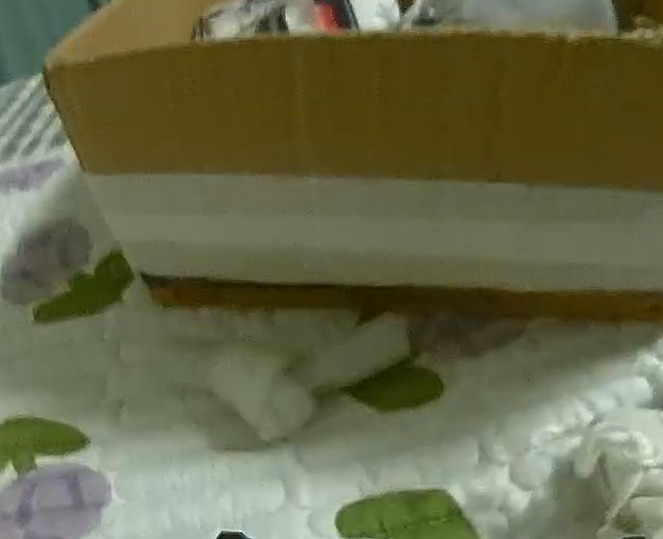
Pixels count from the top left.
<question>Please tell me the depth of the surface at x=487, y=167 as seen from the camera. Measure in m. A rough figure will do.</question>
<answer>0.16</answer>
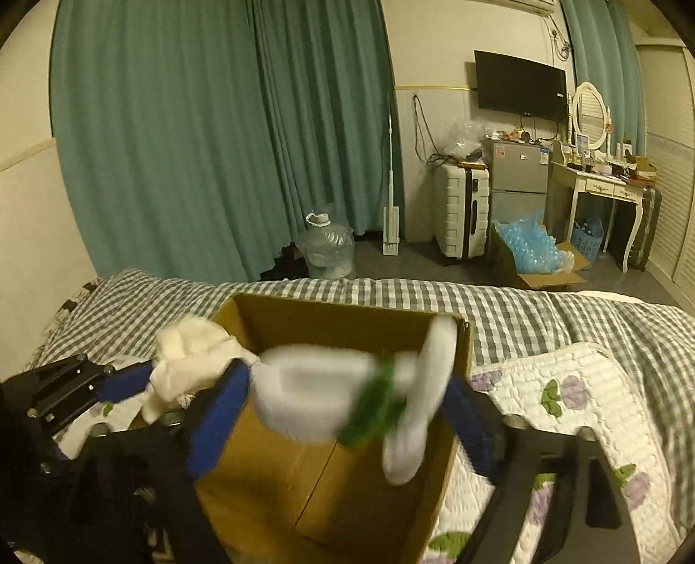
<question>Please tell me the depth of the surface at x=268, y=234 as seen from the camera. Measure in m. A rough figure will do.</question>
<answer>1.82</answer>
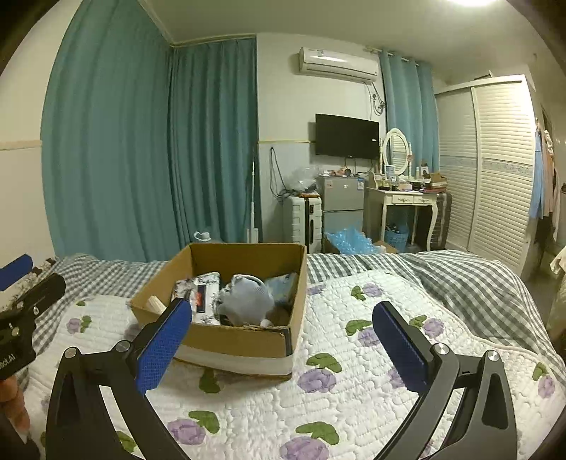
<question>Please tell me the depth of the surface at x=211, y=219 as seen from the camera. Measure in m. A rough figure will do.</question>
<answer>2.15</answer>
